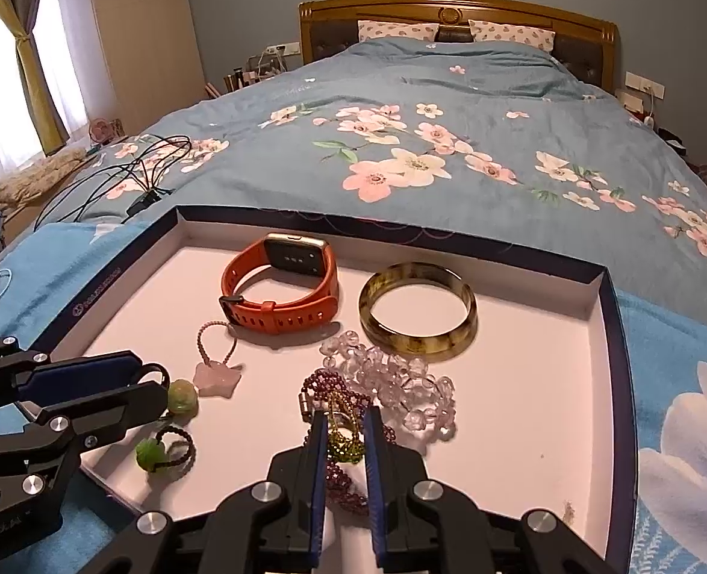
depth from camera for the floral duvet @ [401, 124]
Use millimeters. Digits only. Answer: 646
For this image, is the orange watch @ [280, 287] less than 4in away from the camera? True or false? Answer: False.
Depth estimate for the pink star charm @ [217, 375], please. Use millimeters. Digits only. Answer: 164
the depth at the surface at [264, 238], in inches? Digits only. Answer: 8.6
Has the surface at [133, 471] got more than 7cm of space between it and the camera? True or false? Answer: True.
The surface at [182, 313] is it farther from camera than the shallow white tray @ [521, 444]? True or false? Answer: True.
